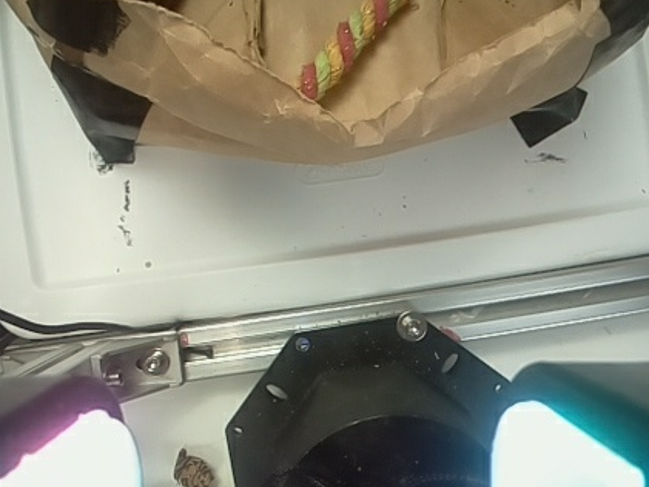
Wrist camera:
Can you tell if the spot at pixel (x=466, y=77) is closer to the camera than the spot at pixel (x=524, y=161)? Return a boolean.
true

If I'm looking through this camera, how far away is the spot at pixel (x=497, y=233)? Tell me briefly.
About 29.8 cm.

Find the depth of the spot at pixel (x=313, y=222). Tell me briefly.
I'd estimate 29.6 cm.

70 cm — is the spot at pixel (x=455, y=150) closer than that to the camera? Return a boolean.
true

Could you estimate how far the spot at pixel (x=145, y=198) is from the camera? Tell me briefly.
The spot at pixel (x=145, y=198) sits about 29.3 cm away.

Tell me the distance from the camera to the spot at pixel (x=333, y=285). Tell me briefly.
29.6 cm, roughly.

